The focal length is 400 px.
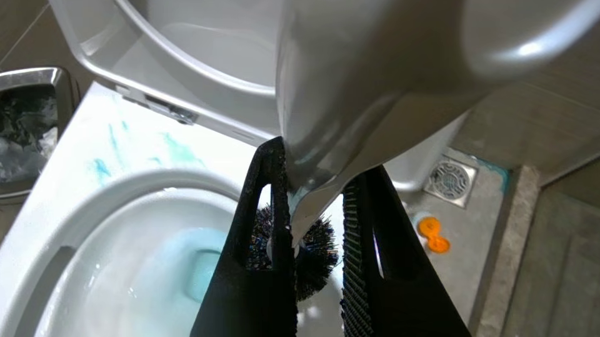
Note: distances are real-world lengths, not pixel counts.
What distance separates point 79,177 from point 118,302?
0.628 feet

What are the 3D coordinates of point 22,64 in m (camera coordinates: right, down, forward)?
(-0.519, -0.195, 0.712)

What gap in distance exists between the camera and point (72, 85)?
2.073 ft

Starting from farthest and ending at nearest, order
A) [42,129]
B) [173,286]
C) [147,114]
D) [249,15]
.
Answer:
[42,129]
[173,286]
[147,114]
[249,15]

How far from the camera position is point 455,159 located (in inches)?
37.25

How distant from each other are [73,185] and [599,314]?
0.94 metres

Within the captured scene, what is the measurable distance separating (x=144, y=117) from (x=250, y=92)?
184 millimetres

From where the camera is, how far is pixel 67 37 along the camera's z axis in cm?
41.3

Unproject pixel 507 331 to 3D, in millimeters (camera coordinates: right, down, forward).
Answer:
(375, 295, 743)

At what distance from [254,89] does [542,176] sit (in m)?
0.72

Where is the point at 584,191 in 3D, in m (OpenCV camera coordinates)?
(0.553, 0.045, 0.810)

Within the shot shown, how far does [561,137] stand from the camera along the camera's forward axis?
72.5 centimetres

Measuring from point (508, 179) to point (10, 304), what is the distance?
91.3 centimetres

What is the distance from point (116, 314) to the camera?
524 mm

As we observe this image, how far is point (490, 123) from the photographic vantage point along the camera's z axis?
786 millimetres

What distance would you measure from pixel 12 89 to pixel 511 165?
96.4 centimetres

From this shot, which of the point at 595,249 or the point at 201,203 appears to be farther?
the point at 595,249

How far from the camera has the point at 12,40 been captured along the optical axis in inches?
26.68

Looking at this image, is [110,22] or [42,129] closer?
[110,22]

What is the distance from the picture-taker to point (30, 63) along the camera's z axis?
2.392 ft

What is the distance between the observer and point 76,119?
47.0 cm

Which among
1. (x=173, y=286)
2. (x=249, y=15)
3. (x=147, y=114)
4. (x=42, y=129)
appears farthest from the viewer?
(x=42, y=129)

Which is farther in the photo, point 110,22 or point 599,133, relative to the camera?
point 599,133
